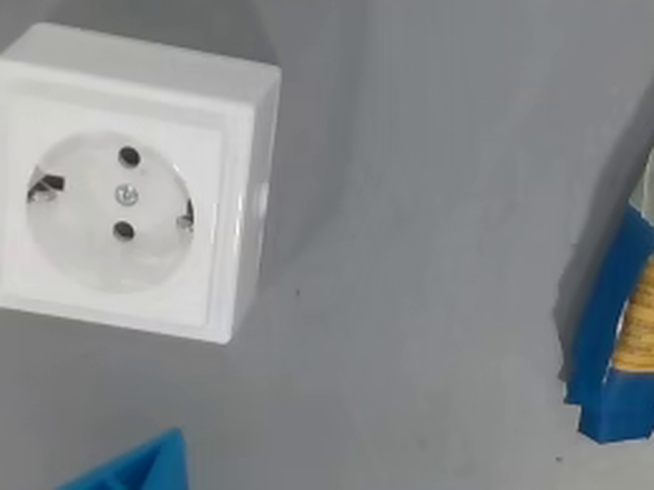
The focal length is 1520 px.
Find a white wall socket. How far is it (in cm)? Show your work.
Pixel: (127, 182)
Edges: (102, 321), (144, 40)
Span in the image = sqrt((144 - 102)^2 + (321 - 40)^2) = 284 px
Actual span ≈ 7.4 cm
Distance from the camera = focal length * actual span / span in the image = 1520 * 7.4 / 284 = 39.6 cm
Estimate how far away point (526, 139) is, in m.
0.409
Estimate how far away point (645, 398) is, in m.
0.410
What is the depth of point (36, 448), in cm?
44.9
